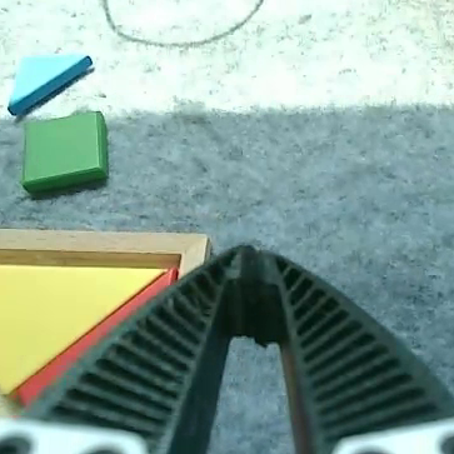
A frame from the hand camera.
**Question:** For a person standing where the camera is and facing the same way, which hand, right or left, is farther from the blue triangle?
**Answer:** Right.

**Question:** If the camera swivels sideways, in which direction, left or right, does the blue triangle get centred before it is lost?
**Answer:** Left.

